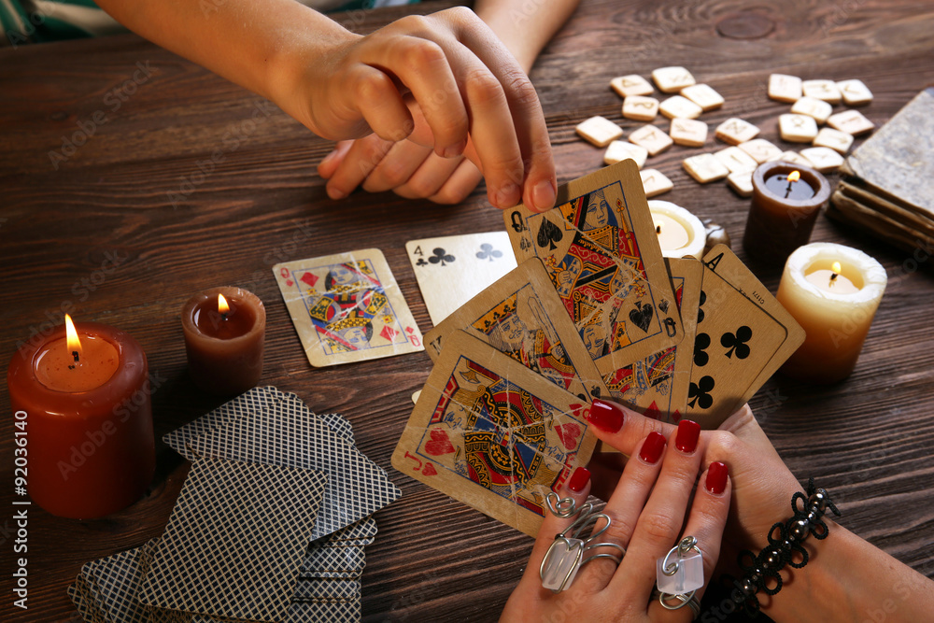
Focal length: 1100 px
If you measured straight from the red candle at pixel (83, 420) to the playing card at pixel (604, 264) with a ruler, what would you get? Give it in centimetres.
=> 25.0
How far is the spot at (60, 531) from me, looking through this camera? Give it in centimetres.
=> 51.6
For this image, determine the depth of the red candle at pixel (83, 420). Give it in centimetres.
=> 47.8
